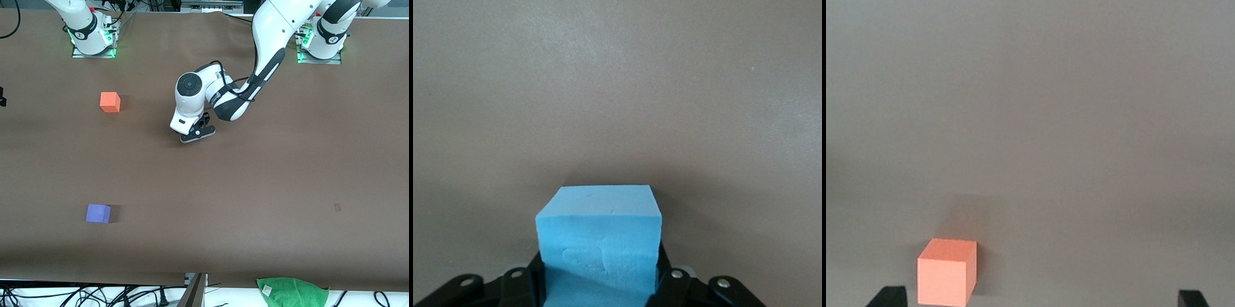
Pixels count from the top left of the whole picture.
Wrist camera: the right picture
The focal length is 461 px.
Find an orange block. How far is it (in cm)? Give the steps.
Position in the image: (946, 270)
Edge pixels: (944, 306), (948, 239)
Apparent size = sqrt((948 - 944)^2 + (306 - 239)^2) = 67 px
Actual size: about 8.4 cm
Depth = focal length * actual size / apparent size = 461 * 8.4 / 67 = 57.8 cm
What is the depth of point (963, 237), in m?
0.615
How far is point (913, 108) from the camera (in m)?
0.577
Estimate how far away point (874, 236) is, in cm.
61.6
